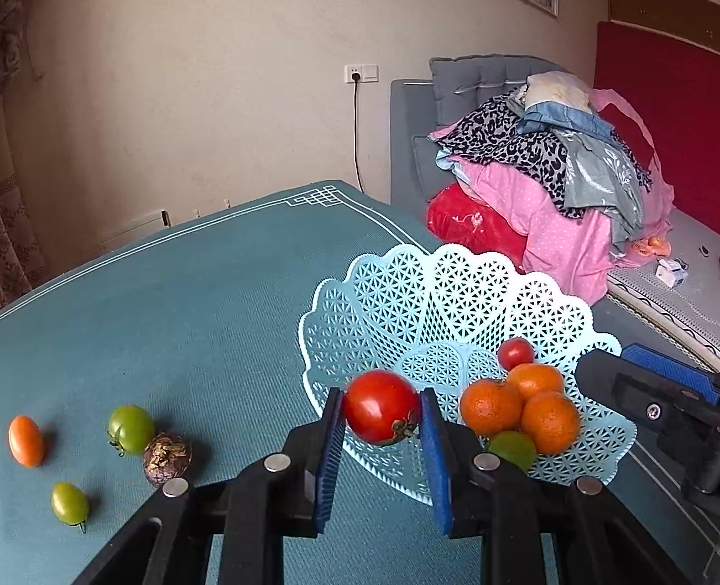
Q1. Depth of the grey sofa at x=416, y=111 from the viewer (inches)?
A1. 58.3

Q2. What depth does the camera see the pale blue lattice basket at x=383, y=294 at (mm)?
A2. 259

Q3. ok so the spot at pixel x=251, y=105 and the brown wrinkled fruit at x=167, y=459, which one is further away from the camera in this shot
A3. spot at pixel x=251, y=105

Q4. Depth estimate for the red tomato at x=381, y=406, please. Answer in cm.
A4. 10.6

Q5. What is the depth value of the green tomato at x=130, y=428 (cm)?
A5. 17.1

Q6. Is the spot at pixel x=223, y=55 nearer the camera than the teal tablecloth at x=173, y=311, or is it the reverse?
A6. teal tablecloth at x=173, y=311

